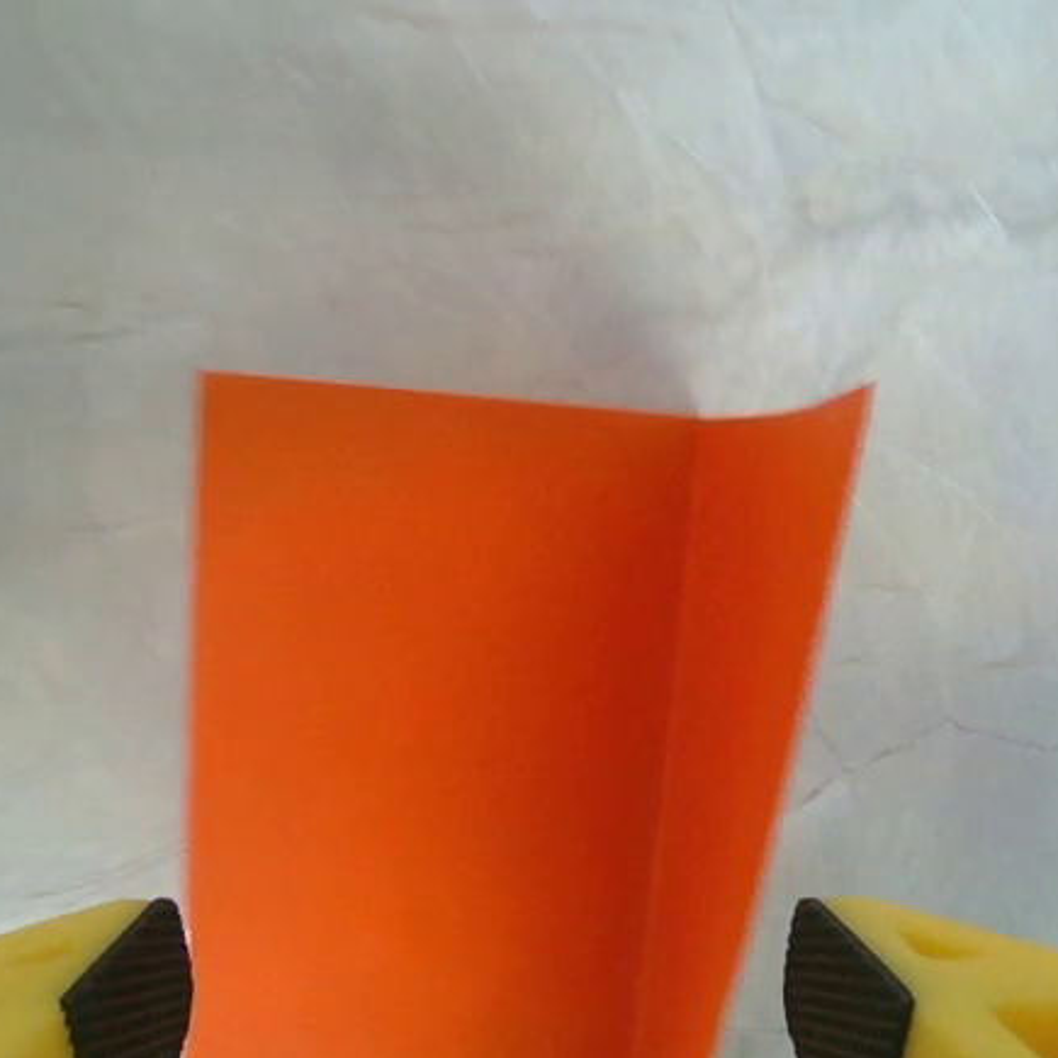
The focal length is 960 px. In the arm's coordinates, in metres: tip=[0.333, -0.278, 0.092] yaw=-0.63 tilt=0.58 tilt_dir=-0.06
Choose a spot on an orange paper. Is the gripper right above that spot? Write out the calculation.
Orange paper: at (504, 633)
Where the gripper would land: (264, 742)
Gap right in the picture ≈ 0.044 m
Gap up in the picture ≈ 0.014 m
Picture right, in the arm's axes = (cos(yaw), sin(yaw)) = (cos(-0.63), sin(-0.63)) = (0.808, -0.589)
Picture up, in the arm's axes = (-sin(yaw), cos(yaw)) = (0.589, 0.808)
Move = gap right · picture right + gap up · picture up = 0.044 · (0.808, -0.589) + 0.014 · (0.589, 0.808) = (0.044, -0.015) m
New position = tip + move = (0.333, -0.278) + (0.044, -0.015) = (0.377, -0.293) m
Distance to move = √(0.044² + (-0.015)²) = 0.046 m
Lined up (within 0.02 m)? 0.046 ≥ 0.02, so no
